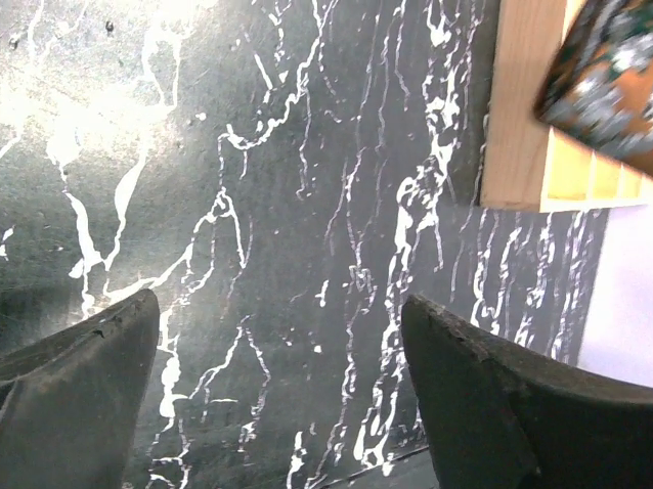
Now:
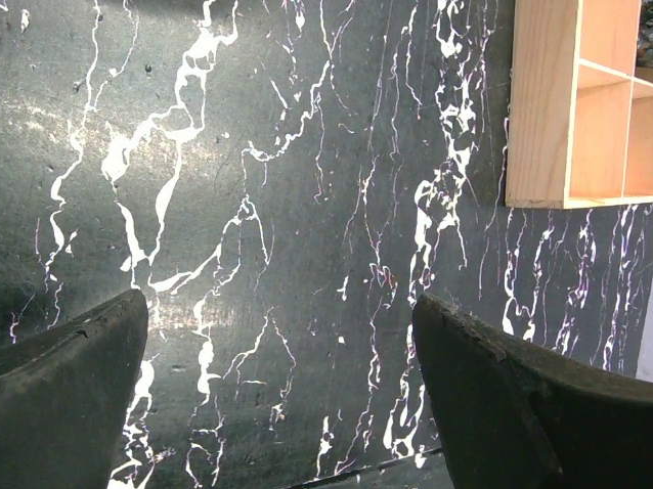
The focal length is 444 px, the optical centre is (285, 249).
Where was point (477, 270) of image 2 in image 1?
[451, 272]
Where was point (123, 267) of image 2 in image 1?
[73, 273]
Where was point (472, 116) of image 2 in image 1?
[456, 110]
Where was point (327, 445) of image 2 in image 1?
[298, 462]
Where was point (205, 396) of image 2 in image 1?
[168, 420]
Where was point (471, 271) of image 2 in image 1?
[445, 273]
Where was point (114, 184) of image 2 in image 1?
[63, 170]
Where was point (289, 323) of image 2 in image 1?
[264, 333]
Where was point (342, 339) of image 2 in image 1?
[318, 348]
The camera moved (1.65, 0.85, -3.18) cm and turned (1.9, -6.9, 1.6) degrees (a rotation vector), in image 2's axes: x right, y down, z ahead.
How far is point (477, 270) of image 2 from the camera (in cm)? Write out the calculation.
Match in image 1: (451, 272)
Lens distortion: small
With the camera's turn undone = (451, 272) rotated by (-1.9, 6.9, -1.6) degrees = (516, 283)
Shift in x = 516 − 477 = 39 px
Pixels from centre = 516 − 285 = 231 px
Depth = (focal length × move right − pixels from centre × move ahead) ÷ shift = (444 × 1.65 − 231 × (-3.18)) ÷ 39 = (732.6 − (-734.58)) ÷ 39 = 1467.18 ÷ 39 = 37.6 cm
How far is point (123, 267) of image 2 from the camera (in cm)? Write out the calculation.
Match in image 1: (73, 273)
Lens distortion: small
With the camera's turn undone = (73, 273) rotated by (-1.9, 6.9, -1.6) degrees = (136, 291)
Shift in y = 291 − 267 = 24 px
Pixels from centre = 291 − 249 = 42 px
Depth = (focal length × move down − pixels from centre × move ahead) ÷ shift = (444 × 0.85 − 42 × (-3.18)) ÷ 24 = (377.4 − (-133.56)) ÷ 24 = 510.96 ÷ 24 = 21.3 cm
